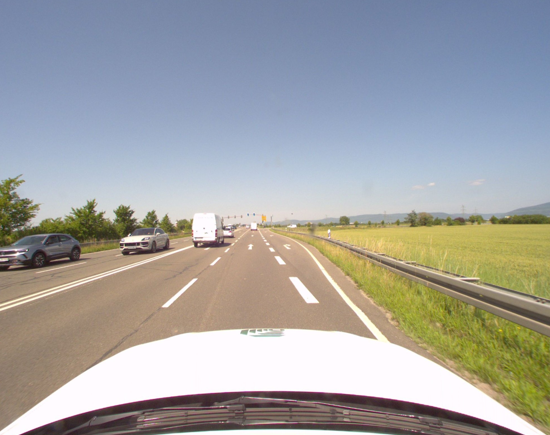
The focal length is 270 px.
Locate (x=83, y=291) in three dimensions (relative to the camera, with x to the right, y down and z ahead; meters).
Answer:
(-4.75, 1.81, 6.40)

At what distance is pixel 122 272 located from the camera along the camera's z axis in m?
9.36

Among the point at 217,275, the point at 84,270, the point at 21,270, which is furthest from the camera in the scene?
the point at 21,270

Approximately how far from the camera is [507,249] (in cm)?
2282

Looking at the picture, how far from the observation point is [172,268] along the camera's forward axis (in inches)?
394

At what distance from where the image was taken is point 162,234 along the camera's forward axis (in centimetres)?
1859

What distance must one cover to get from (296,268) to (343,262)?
1.67 m

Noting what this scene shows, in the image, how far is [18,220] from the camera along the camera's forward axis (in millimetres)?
20281

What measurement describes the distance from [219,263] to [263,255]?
142 inches

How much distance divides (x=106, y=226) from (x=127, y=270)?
29.2m

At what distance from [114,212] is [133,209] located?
8.91ft

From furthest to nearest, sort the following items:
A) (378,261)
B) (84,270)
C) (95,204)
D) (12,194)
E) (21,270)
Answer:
(95,204), (12,194), (21,270), (84,270), (378,261)

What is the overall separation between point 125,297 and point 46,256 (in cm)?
991

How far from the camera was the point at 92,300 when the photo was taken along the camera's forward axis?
221 inches

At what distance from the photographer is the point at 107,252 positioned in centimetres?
1961

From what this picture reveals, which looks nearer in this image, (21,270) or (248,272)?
(248,272)

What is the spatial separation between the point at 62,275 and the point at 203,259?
540 centimetres

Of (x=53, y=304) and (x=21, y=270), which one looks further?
(x=21, y=270)

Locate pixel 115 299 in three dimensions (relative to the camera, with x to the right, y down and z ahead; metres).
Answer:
(-3.46, 1.75, 5.61)

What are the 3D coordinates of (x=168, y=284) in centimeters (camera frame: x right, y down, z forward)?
(-287, 177, 704)

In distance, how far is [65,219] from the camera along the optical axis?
26719 mm

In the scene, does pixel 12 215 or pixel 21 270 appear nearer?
pixel 21 270

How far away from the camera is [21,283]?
7654mm
